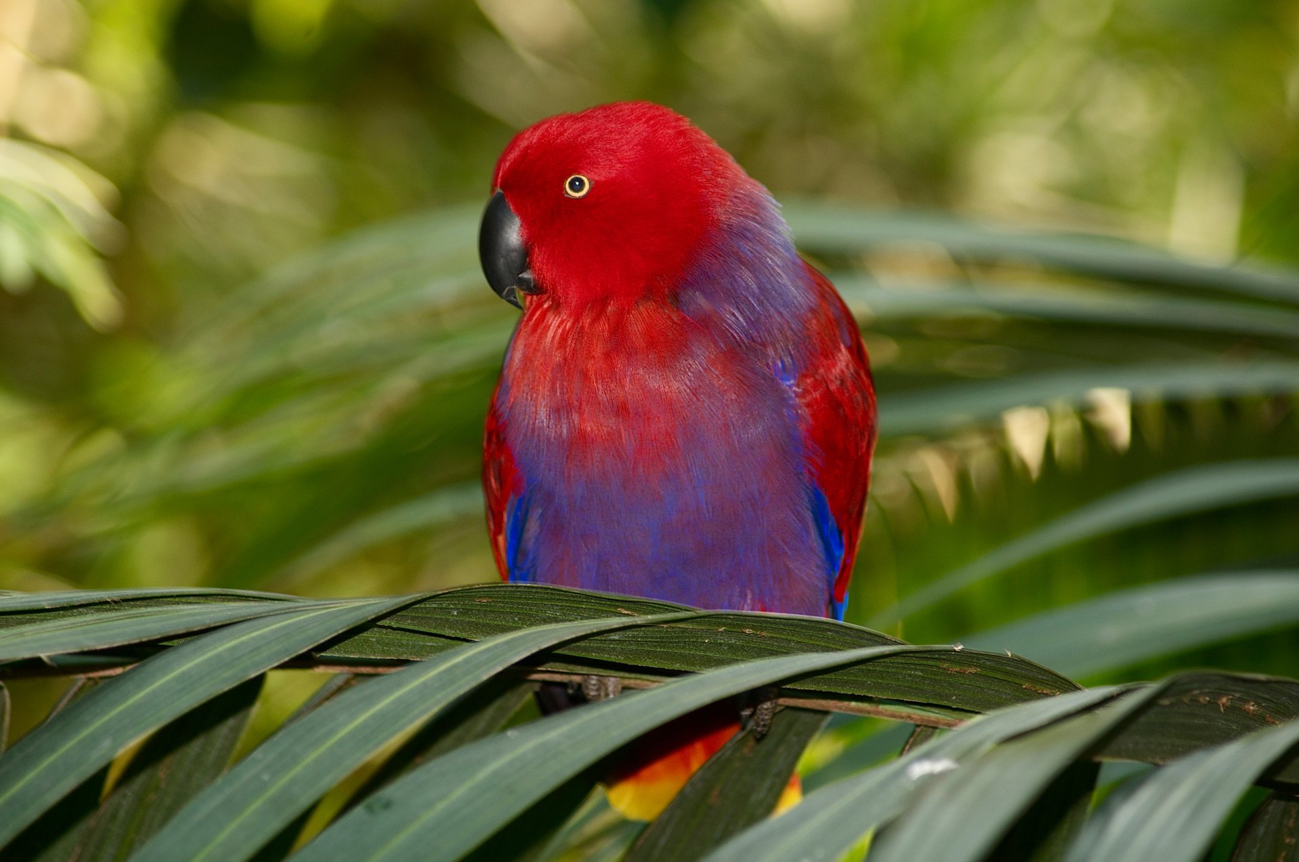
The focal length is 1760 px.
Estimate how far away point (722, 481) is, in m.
0.61
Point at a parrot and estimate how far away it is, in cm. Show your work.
Position in the image: (666, 392)
Opposite edges: (613, 107), (779, 802)
Apparent size = sqrt((779 - 613)^2 + (802 - 107)^2) = 715 px
True size: about 26.0 cm
Depth = focal length * true size / apparent size = 1760 * 26.0 / 715 = 64.0 cm
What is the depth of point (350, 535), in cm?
71.6
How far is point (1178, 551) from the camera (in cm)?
70.1
